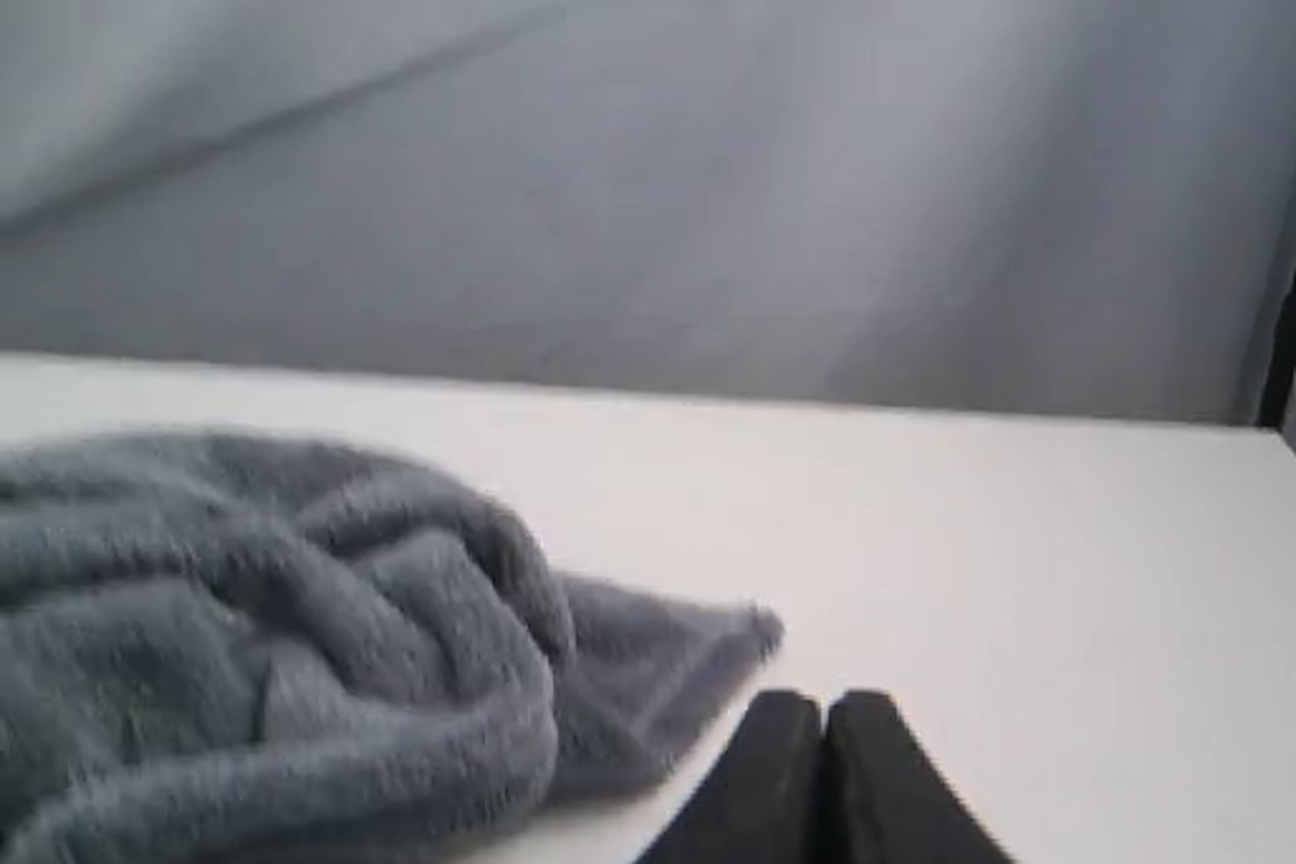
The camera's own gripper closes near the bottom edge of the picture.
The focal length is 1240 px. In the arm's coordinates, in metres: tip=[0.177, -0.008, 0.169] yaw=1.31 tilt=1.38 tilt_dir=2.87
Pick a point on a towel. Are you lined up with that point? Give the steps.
Towel: pixel (281, 675)
Going straight down, the gripper lands: below the picture
Error right in the picture ≈ -0.131 m
Error up in the picture ≈ 0.175 m
Picture right, in the arm's axes = (cos(yaw), sin(yaw)) = (cos(1.31), sin(1.31)) = (0.258, 0.966)
Picture up, in the arm's axes = (-sin(yaw), cos(yaw)) = (-0.966, 0.258)
Move = error right · picture right + error up · picture up = -0.131 · (0.258, 0.966) + 0.175 · (-0.966, 0.258) = (-0.203, -0.081) m
New position = tip + move = (0.177, -0.008) + (-0.203, -0.081) = (-0.026, -0.089) m
Distance to move = √((-0.203)² + (-0.081)²) = 0.219 m
Lined up (within 0.02 m)? 0.219 ≥ 0.02, so no
